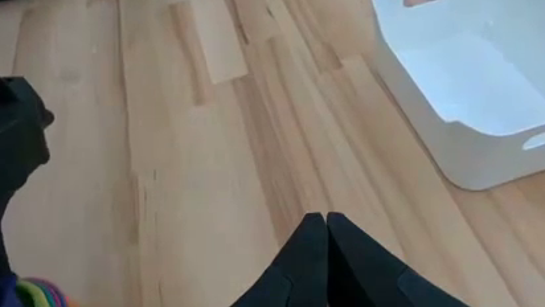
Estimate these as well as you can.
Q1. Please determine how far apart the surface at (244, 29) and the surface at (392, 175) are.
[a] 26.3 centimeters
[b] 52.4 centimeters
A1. a

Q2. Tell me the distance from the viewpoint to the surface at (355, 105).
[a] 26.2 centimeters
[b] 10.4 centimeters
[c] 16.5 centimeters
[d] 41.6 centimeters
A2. d

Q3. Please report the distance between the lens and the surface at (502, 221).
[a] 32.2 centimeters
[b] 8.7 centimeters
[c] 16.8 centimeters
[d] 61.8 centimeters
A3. a

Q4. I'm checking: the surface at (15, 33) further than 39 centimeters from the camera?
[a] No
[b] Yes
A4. b

